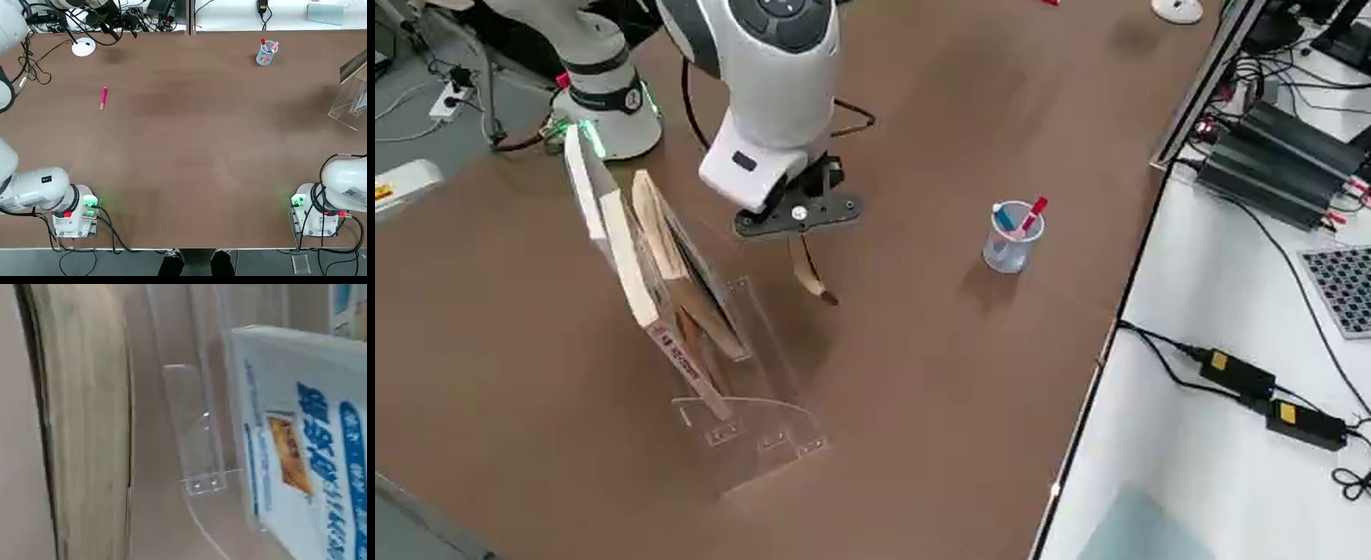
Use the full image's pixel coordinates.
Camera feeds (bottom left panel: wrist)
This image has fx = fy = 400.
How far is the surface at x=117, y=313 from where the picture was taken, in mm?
Approximately 80 millimetres

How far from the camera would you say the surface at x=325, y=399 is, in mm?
Approximately 207 millimetres

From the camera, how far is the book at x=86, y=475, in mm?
Approximately 77 millimetres

